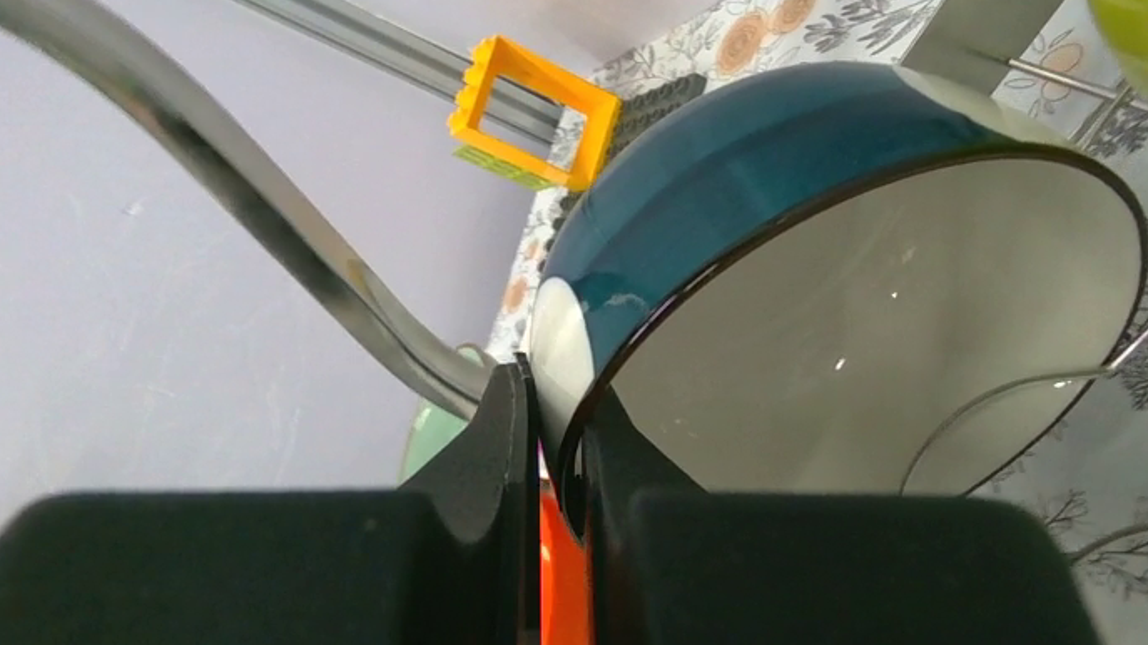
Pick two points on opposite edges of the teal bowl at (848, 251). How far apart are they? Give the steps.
True size ≈ 11.0 cm
Edges: (545, 272), (1141, 281)
Size in the image = √((1141 − 545)² + (281 − 272)²) = 596 px
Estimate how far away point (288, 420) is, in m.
0.562
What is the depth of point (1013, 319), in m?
0.155
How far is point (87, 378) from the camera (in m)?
0.503
